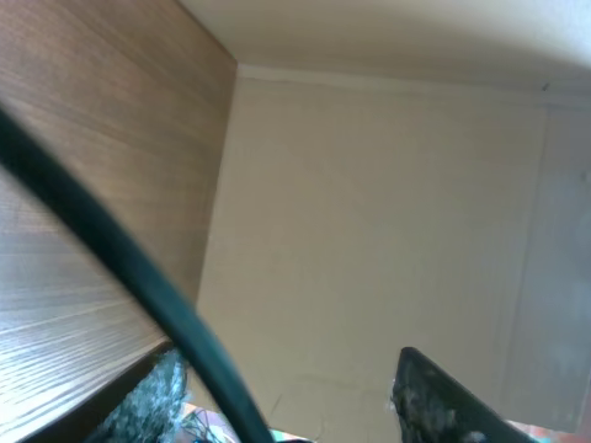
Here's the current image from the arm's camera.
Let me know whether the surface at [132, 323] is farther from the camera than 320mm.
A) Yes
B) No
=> A
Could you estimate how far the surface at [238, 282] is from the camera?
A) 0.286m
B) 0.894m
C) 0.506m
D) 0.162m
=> B
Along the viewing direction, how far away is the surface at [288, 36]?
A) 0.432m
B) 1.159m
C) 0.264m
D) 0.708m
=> D
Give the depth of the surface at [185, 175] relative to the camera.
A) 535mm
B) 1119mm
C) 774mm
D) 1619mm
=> C
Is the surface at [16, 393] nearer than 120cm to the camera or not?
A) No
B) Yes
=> B
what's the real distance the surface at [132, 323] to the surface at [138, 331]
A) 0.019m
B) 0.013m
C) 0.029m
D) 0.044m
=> C
